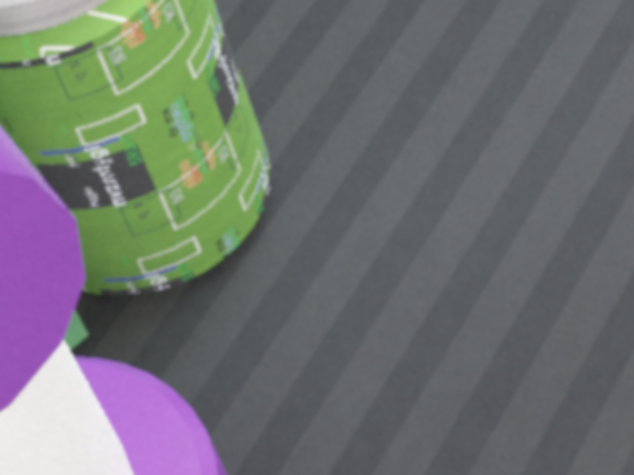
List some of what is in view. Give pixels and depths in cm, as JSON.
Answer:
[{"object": "jar", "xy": [89, 41], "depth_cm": 52.3}]

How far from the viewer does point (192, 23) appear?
551 millimetres

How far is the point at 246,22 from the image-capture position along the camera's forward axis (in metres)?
0.69

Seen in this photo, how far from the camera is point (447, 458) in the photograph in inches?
21.89

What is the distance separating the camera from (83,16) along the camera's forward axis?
0.52 meters

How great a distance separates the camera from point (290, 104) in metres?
0.66

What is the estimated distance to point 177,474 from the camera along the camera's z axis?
1.742 ft
